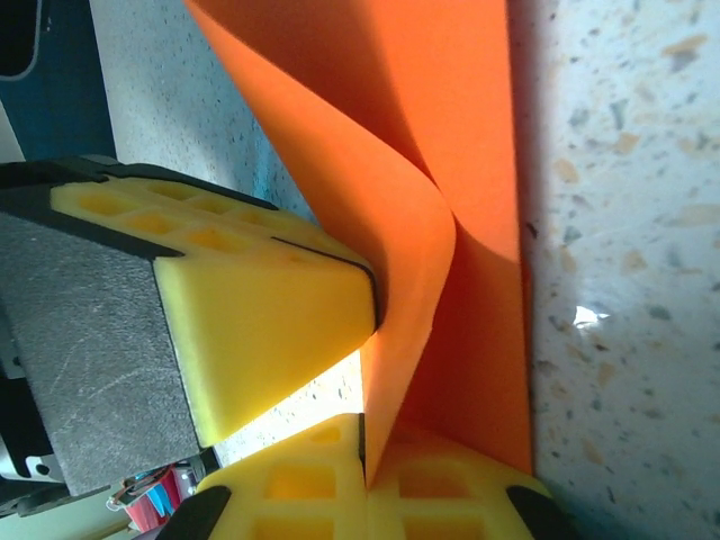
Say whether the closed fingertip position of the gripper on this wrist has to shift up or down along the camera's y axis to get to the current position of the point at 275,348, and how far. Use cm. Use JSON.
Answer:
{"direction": "up", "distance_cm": 2.2}

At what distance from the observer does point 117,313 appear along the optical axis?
0.069 metres

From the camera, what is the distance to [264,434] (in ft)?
0.643

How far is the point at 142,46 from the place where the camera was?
26.1 centimetres

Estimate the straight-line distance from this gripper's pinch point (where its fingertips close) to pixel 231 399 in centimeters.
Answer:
3.3

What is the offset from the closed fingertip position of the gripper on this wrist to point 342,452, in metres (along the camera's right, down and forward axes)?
(-0.005, -0.005, -0.021)

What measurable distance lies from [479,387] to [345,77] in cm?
5.9

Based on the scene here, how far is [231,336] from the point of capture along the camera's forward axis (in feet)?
0.234

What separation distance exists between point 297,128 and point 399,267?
35mm

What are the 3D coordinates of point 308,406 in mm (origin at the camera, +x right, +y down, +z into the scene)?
(-17, 43, 142)

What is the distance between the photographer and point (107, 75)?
0.458 metres

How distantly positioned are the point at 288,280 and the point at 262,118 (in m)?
0.040

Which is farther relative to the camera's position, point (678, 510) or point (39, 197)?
point (39, 197)

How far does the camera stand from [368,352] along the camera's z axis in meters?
0.094

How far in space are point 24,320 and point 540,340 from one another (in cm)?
8.2

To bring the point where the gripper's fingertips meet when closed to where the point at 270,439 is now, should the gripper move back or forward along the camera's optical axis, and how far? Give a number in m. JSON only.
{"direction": "forward", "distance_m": 0.097}

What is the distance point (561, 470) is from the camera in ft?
0.203

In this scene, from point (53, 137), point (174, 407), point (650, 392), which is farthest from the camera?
point (53, 137)

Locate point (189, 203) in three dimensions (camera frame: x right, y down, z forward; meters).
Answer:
(-0.039, -0.016, 0.099)

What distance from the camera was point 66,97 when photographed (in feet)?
1.641

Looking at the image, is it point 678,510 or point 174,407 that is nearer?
point 678,510

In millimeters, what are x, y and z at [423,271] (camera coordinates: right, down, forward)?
(10, 0, 71)

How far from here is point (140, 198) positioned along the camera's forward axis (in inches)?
3.56

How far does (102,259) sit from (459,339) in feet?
0.186

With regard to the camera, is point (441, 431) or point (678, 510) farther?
point (441, 431)

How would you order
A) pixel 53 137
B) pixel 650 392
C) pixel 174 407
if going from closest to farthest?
pixel 650 392 → pixel 174 407 → pixel 53 137

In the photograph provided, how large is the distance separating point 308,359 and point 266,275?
0.060 ft
